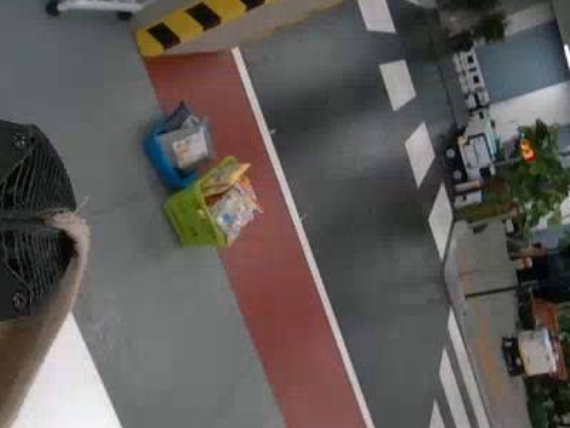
range to pixel [550, 111]: 36.4 ft
Distance (pixel [435, 384], pixel [468, 218]): 13.1 ft
depth at pixel [491, 184]: 28.7 ft
camera-to-pixel [468, 218] distance: 27.4 ft
pixel [435, 384] camera depth: 16.1 ft
which farther pixel [398, 130] or pixel [398, 23]: pixel [398, 23]
camera-to-pixel [323, 388] distance: 9.5 ft
line length pixel [323, 388] to pixel [398, 23]: 22.1 ft
